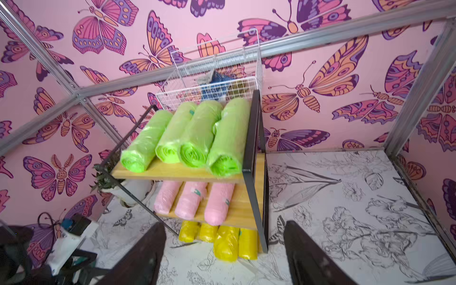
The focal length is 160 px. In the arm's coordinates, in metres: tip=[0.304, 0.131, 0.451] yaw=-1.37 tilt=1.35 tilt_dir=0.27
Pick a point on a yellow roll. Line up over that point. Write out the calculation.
Yellow roll: at (247, 235)
Going straight down, the gripper lands: below the image
Error right in the image ≈ -0.048 m
Error up in the image ≈ 0.145 m
Image right, in the arm's axes = (cos(yaw), sin(yaw)) = (cos(-1.37), sin(-1.37)) = (0.199, -0.980)
Image up, in the arm's axes = (-sin(yaw), cos(yaw)) = (0.980, 0.199)
Move = error right × image right + error up × image up = -0.048 × (0.199, -0.980) + 0.145 × (0.980, 0.199) = (0.133, 0.076) m
Target = tip + move = (0.304, 0.131) + (0.133, 0.076) = (0.437, 0.207) m
Distance to move = √(0.133² + 0.076²) = 0.153 m
Lined up already (within 0.02 m)? 0.153 ≥ 0.02, so no
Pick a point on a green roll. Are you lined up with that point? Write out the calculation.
Green roll: at (136, 156)
Going straight down, the gripper lands: below the image
Error right in the image ≈ -0.171 m
Error up in the image ≈ 0.150 m
Image right, in the arm's axes = (cos(yaw), sin(yaw)) = (cos(-1.37), sin(-1.37)) = (0.199, -0.980)
Image up, in the arm's axes = (-sin(yaw), cos(yaw)) = (0.980, 0.199)
Move = error right × image right + error up × image up = -0.171 × (0.199, -0.980) + 0.150 × (0.980, 0.199) = (0.113, 0.197) m
Target = tip + move = (0.304, 0.131) + (0.113, 0.197) = (0.417, 0.328) m
Distance to move = √(0.113² + 0.197²) = 0.227 m
Lined up (within 0.02 m)? 0.227 ≥ 0.02, so no
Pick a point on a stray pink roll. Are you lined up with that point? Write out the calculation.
Stray pink roll: at (165, 198)
Going straight down, the gripper lands: below the image
Error right in the image ≈ -0.221 m
Error up in the image ≈ 0.181 m
Image right, in the arm's axes = (cos(yaw), sin(yaw)) = (cos(-1.37), sin(-1.37)) = (0.199, -0.980)
Image up, in the arm's axes = (-sin(yaw), cos(yaw)) = (0.980, 0.199)
Move = error right × image right + error up × image up = -0.221 × (0.199, -0.980) + 0.181 × (0.980, 0.199) = (0.133, 0.253) m
Target = tip + move = (0.304, 0.131) + (0.133, 0.253) = (0.437, 0.384) m
Distance to move = √(0.133² + 0.253²) = 0.286 m
Lined up (within 0.02 m)? 0.286 ≥ 0.02, so no
